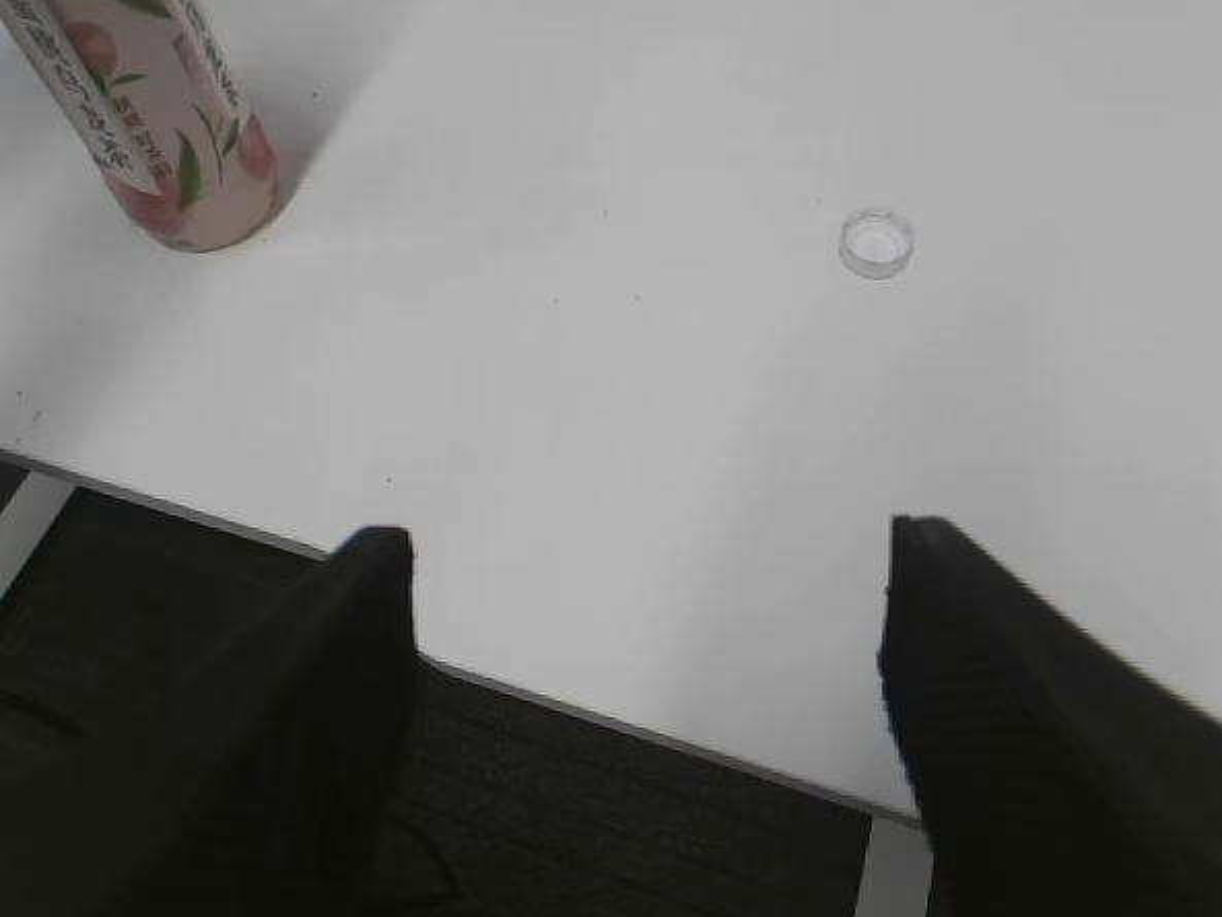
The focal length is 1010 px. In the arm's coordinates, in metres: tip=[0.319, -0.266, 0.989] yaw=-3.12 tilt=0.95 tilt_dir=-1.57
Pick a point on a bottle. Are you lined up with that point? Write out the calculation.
Bottle: at (163, 126)
Where the gripper would land if it went straight down: (624, 831)
Offset right in the image ≈ -0.168 m
Offset up in the image ≈ 0.235 m
Image right, in the arm's axes = (cos(yaw), sin(yaw)) = (cos(-3.12), sin(-3.12)) = (-1.000, -0.022)
Image up, in the arm's axes = (-sin(yaw), cos(yaw)) = (0.022, -1.000)
Move = offset right × image right + offset up × image up = -0.168 × (-1.000, -0.022) + 0.235 × (0.022, -1.000) = (0.173, -0.231) m
Goal = tip + move = (0.319, -0.266) + (0.173, -0.231) = (0.492, -0.497) m
Length of the move = √(0.173² + (-0.231)²) = 0.289 m
Lined up (within 0.02 m)? 0.289 ≥ 0.02, so no
